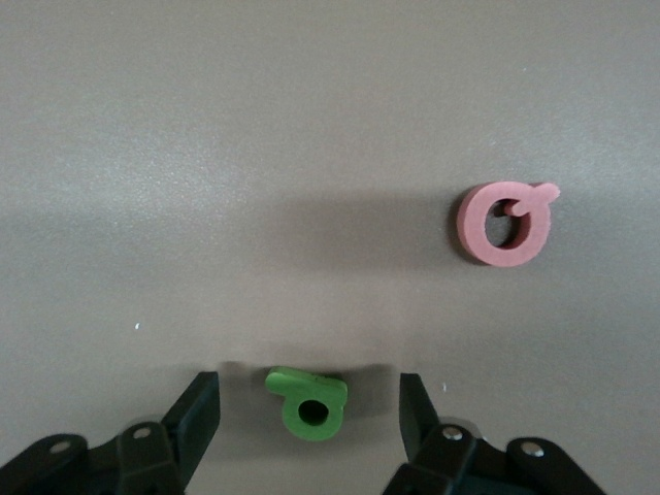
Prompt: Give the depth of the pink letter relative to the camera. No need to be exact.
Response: 16 cm

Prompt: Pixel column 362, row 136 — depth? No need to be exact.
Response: 15 cm

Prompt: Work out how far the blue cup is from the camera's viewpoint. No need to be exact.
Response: I can't tell, because I don't see any blue cup.

